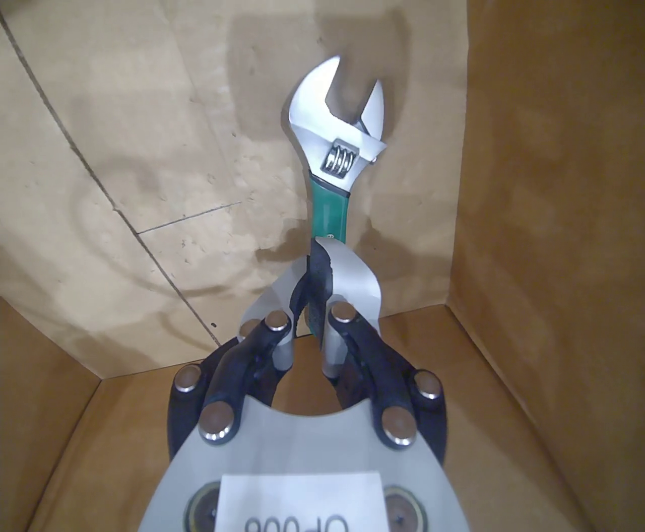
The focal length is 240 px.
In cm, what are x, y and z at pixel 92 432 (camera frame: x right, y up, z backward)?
(-15.8, -12.7, -16.1)

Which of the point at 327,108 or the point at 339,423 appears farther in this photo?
the point at 327,108

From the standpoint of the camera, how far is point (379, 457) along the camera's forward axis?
5.1 cm

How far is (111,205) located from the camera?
119 mm

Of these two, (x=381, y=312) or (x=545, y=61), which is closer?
(x=545, y=61)

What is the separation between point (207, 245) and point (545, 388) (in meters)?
0.18

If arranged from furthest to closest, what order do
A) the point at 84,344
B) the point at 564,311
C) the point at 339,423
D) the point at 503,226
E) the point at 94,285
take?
the point at 84,344, the point at 94,285, the point at 503,226, the point at 564,311, the point at 339,423

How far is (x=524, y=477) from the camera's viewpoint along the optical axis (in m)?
0.10

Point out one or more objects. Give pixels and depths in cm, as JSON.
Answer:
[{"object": "wrench", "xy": [334, 145], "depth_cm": 10.0}]

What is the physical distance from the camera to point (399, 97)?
0.337ft

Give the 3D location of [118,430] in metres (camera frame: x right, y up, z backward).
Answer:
(-0.136, -0.122, -0.159)

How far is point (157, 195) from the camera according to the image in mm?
119

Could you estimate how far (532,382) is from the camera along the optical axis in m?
0.10

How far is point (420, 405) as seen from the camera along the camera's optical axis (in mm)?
63

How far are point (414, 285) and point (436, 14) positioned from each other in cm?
13.8

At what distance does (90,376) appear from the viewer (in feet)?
0.62

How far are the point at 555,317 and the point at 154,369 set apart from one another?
25.4 cm

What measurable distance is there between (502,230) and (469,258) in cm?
3.3
